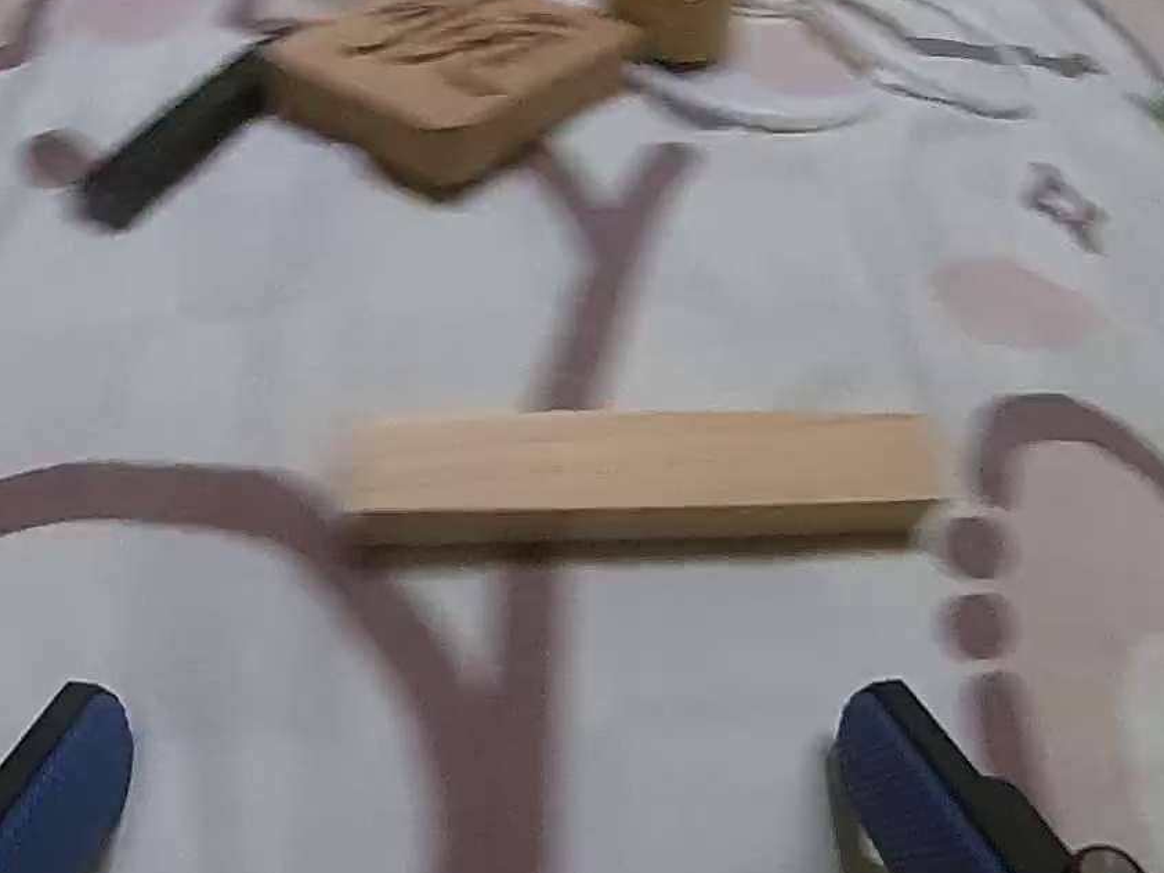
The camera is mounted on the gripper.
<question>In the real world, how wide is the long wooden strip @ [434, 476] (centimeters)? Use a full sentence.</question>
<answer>For the long wooden strip @ [434, 476], the width is 2.0 centimeters.</answer>
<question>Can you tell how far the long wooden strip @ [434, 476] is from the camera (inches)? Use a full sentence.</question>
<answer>The camera is separated from the long wooden strip @ [434, 476] by 5.0 inches.</answer>
